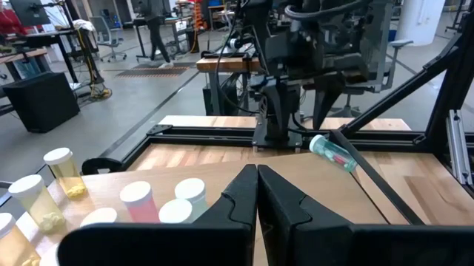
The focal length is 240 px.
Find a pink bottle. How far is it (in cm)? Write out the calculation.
Location: (138, 203)
Edges: (127, 207), (152, 200)
Size in the image = √((152 - 127)² + (207 - 200)²) = 26 px
Physical size ≈ 2.2 cm
Depth = focal length · physical size / size in the image = 240 · 2.2 / 26 = 20.3 cm
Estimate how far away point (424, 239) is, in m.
0.04
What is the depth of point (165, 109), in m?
3.15
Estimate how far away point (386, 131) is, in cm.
60.6
